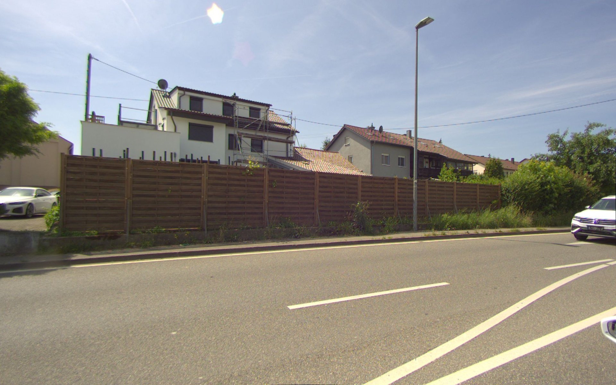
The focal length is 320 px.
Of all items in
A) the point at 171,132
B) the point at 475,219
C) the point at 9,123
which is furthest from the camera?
the point at 171,132

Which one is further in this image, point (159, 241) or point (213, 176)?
point (213, 176)

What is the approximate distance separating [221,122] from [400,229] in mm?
16480

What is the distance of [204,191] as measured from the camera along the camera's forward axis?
9.00 metres

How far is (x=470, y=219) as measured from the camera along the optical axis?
14.0 meters

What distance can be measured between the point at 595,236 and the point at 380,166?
2558 cm

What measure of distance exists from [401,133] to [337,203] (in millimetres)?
36941

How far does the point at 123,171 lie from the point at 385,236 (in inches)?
302

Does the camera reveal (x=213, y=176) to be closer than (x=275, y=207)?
Yes

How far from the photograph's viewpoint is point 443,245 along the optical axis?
9.15 metres

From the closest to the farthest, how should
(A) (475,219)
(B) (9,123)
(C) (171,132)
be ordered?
(B) (9,123), (A) (475,219), (C) (171,132)

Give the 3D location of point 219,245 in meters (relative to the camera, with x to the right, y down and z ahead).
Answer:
(-2.28, 1.22, 7.89)

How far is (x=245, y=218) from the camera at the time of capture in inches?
377

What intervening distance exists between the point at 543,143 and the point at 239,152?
22.8 meters

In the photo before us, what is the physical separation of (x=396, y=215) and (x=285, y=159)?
13.3 metres

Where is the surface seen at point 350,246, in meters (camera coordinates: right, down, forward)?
(1.12, 1.38, 8.80)

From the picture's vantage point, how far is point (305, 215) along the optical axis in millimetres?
10703

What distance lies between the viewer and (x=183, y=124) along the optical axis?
2197 centimetres

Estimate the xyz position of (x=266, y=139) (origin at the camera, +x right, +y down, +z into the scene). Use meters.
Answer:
(-3.86, -4.61, 27.58)

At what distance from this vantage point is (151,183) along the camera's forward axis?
8292 millimetres

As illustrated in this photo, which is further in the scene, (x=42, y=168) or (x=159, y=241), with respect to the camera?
(x=42, y=168)

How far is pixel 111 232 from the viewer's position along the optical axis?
758 centimetres

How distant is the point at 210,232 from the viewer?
880cm
